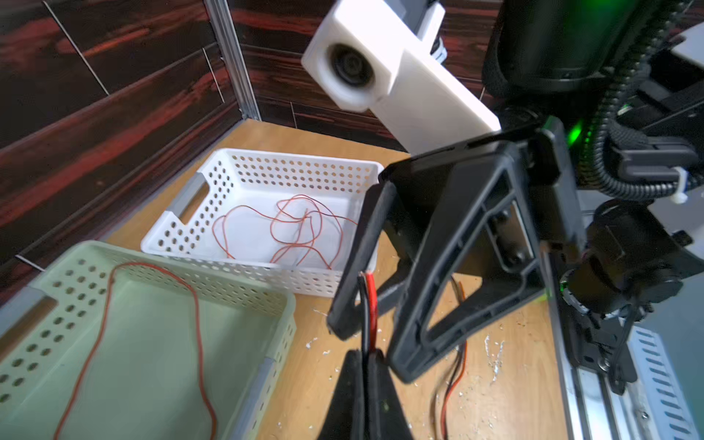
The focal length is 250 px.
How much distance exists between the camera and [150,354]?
0.999ft

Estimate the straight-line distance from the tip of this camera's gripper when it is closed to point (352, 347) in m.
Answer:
0.242

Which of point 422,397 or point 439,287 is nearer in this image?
point 439,287

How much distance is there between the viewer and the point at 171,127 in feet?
1.663

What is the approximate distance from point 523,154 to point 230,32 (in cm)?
69.6

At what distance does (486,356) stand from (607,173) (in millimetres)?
265

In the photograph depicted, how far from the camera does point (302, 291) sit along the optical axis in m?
0.348

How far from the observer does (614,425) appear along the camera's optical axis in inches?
10.67

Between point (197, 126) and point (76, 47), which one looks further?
point (197, 126)

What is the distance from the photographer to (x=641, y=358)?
1.020ft

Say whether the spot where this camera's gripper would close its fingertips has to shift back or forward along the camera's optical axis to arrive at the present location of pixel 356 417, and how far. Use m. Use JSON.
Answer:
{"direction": "back", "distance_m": 0.030}

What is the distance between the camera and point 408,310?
86 mm

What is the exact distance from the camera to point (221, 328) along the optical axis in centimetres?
32.4

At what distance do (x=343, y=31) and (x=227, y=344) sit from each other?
13.70 inches

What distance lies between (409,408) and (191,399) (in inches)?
9.68

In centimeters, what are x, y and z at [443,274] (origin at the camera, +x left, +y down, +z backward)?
(-2.9, 1.8, -9.1)

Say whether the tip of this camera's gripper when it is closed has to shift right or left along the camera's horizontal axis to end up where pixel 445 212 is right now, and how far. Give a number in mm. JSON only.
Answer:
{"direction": "right", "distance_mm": 33}

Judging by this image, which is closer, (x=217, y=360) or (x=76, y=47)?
(x=217, y=360)

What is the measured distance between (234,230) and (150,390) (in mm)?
218

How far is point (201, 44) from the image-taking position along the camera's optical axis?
1.733ft

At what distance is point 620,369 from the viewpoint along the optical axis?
292 mm

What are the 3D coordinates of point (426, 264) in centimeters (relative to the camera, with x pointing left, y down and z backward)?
(-2.3, 1.4, -9.1)

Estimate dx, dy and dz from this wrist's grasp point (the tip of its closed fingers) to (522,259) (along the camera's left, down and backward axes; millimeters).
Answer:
(-71, -36, -15)

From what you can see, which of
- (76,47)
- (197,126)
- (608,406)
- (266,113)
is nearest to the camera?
(608,406)

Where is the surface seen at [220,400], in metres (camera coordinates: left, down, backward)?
(0.161, 0.186, -0.278)

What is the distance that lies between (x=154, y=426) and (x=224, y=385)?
0.231 feet

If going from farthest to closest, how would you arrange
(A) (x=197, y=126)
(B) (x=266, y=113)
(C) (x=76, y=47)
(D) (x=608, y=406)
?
(B) (x=266, y=113) > (A) (x=197, y=126) > (C) (x=76, y=47) > (D) (x=608, y=406)
